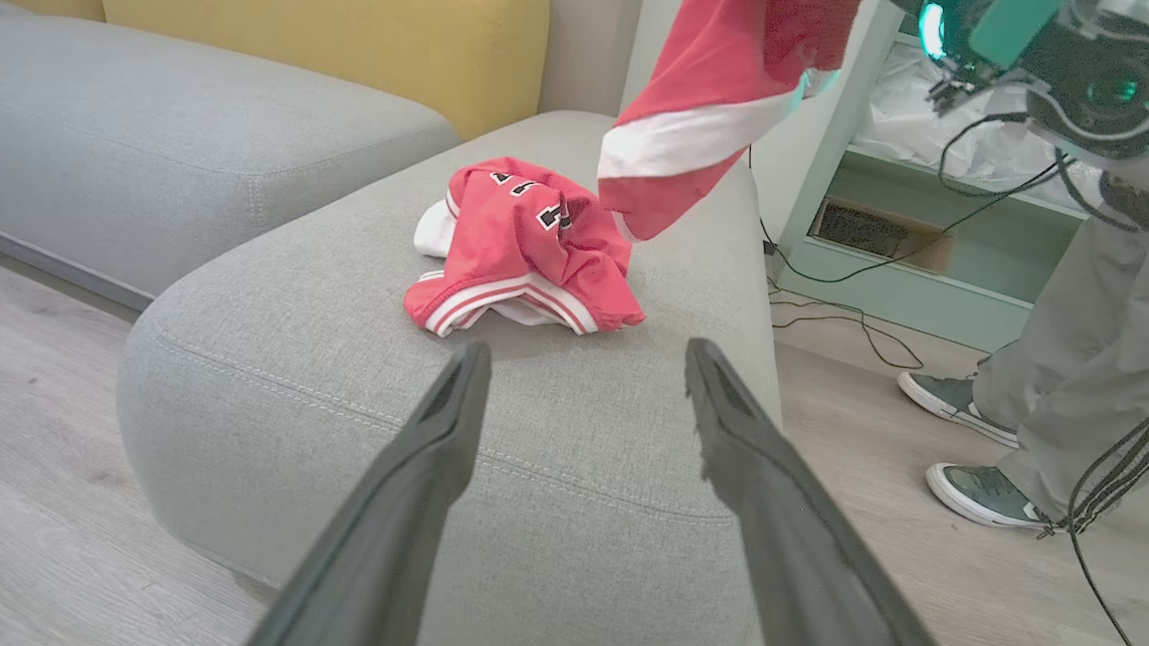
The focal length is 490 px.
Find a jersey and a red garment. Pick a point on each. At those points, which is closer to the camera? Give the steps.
Jersey: at (525, 249), depth: about 35.0 cm
Red garment: at (705, 99), depth: about 23.5 cm
Compare the depths: 23.5 < 35.0
Closer to the camera: red garment
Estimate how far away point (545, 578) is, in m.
0.328
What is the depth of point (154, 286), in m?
0.697
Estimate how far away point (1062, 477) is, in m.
0.731
